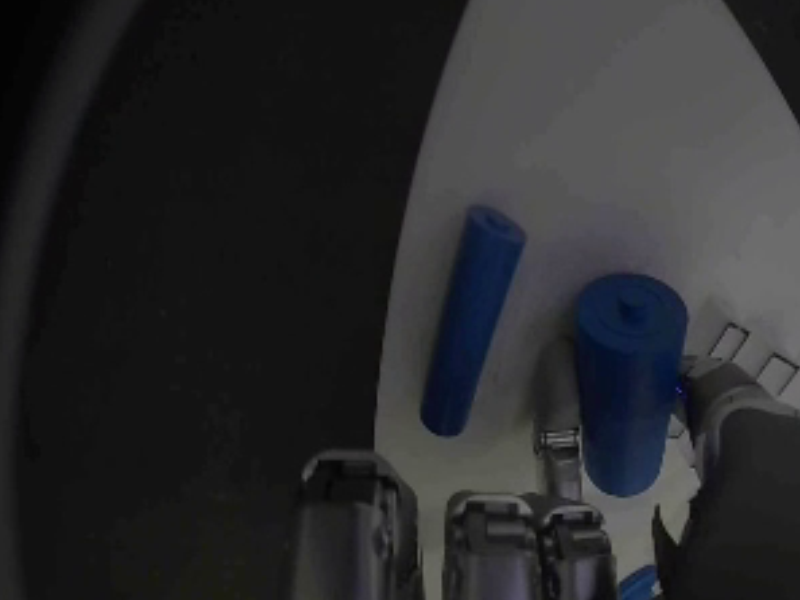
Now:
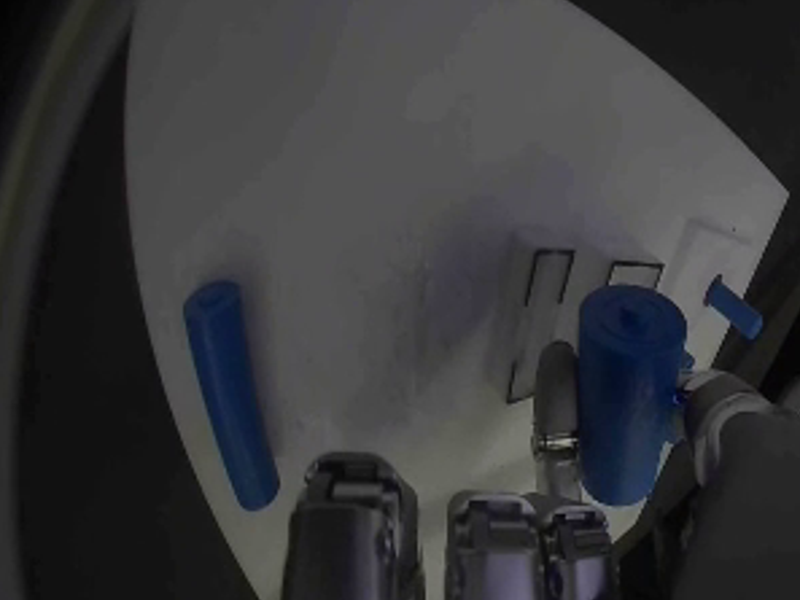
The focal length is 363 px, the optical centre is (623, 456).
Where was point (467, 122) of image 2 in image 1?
[707, 188]
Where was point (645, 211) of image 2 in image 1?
[788, 313]
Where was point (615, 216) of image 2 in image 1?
[769, 310]
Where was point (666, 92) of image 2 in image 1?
out of view
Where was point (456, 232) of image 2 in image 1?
[668, 273]
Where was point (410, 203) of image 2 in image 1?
[648, 232]
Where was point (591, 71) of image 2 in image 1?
[793, 186]
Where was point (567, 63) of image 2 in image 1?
[781, 173]
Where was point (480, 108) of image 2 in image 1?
[719, 182]
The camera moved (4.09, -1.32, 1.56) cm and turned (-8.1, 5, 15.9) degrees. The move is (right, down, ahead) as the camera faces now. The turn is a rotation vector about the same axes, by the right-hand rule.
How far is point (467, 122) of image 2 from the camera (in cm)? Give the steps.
Same point in image 1: (707, 188)
Lens distortion: too large to triangulate
Estimated depth ≈ 8.1 cm
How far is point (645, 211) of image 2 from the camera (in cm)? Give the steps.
Same point in image 1: (788, 313)
Lens distortion: too large to triangulate
Estimated depth ≈ 16.1 cm
